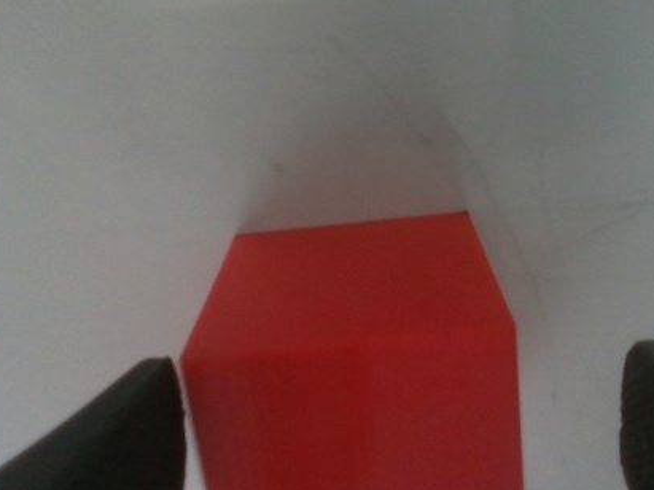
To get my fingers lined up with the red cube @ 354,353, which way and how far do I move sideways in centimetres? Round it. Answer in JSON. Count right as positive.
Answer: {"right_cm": -1}
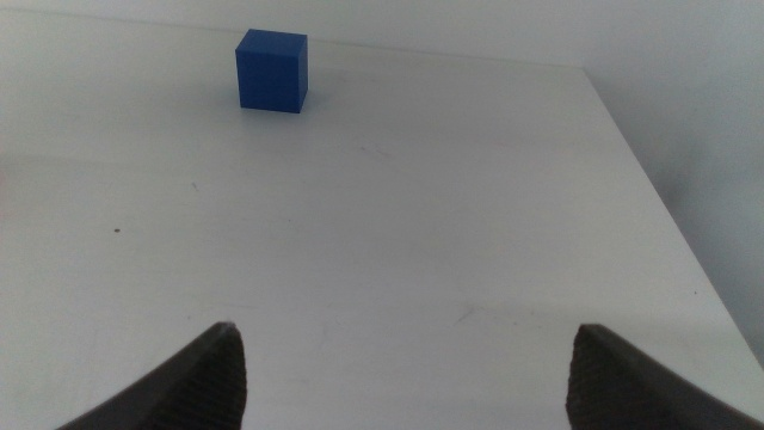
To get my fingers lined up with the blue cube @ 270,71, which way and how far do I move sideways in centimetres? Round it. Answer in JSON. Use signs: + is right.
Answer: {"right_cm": -10}
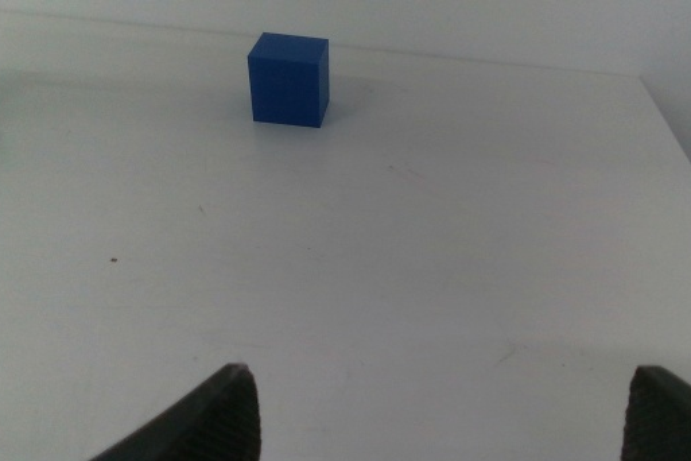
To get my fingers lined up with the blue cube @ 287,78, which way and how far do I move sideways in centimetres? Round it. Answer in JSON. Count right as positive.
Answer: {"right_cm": -10}
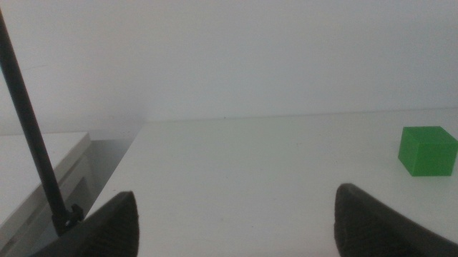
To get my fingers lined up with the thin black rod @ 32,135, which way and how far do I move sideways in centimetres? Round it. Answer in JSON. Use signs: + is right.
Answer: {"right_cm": -25}
